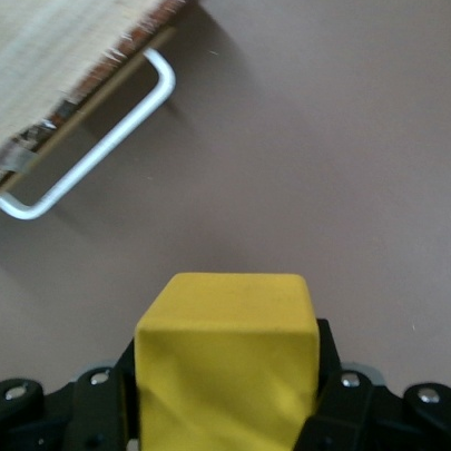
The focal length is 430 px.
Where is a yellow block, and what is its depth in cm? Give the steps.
Position in the image: (226, 344)
Endpoints: (136, 361), (317, 361)
Size in pixels = 317 - 136 = 181 px
Physical size ≈ 4.9 cm
Distance from the camera = focal length × physical size / size in pixels = 430 × 4.9 / 181 = 11.6 cm
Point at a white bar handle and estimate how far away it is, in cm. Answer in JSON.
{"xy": [23, 212], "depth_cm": 34.1}
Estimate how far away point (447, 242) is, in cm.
52.1
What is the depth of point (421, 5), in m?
0.47
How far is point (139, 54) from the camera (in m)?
0.30
